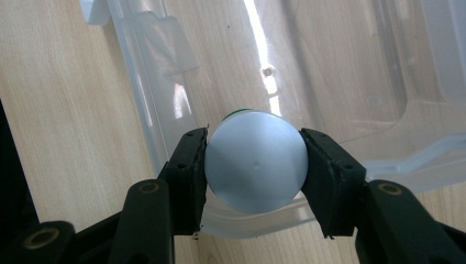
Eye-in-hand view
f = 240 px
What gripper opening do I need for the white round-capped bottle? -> Somewhere near 3.9 cm.
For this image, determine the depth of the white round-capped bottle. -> About 8.7 cm from the camera.
